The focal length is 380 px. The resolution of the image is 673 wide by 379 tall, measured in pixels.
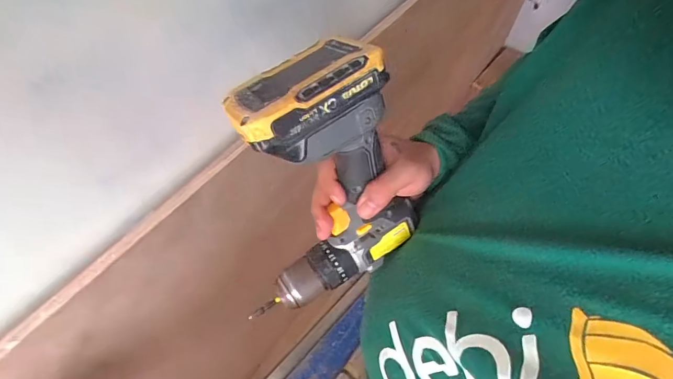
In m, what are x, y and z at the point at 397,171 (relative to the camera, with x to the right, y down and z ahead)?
(0.054, -0.016, 0.335)

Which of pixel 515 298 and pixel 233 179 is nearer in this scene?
pixel 515 298

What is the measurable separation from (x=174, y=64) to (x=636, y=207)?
58.9 centimetres

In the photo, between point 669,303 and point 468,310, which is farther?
point 468,310

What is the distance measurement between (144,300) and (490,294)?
455 mm

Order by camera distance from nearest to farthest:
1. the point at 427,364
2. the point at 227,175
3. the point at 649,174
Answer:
the point at 649,174
the point at 427,364
the point at 227,175

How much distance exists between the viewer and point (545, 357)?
0.206 meters

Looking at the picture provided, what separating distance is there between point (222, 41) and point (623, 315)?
1.856 feet

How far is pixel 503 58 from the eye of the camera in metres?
1.915

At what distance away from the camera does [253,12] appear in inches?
20.43

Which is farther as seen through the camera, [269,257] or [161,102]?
[269,257]

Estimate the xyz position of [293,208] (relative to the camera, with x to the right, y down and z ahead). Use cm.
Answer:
(-8.6, 3.8, 74.5)

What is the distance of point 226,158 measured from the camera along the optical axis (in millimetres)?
504

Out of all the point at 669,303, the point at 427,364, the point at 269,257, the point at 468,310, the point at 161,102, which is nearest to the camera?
the point at 669,303

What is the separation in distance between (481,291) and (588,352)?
78 mm

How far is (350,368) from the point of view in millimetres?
1299

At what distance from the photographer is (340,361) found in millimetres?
1353

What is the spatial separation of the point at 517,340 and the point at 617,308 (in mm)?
61

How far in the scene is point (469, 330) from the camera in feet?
0.851

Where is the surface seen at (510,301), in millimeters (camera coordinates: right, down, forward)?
(110, 71, 237)

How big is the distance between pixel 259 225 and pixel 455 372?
0.509 metres

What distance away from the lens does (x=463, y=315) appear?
26.8cm

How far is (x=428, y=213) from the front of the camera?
14.33 inches
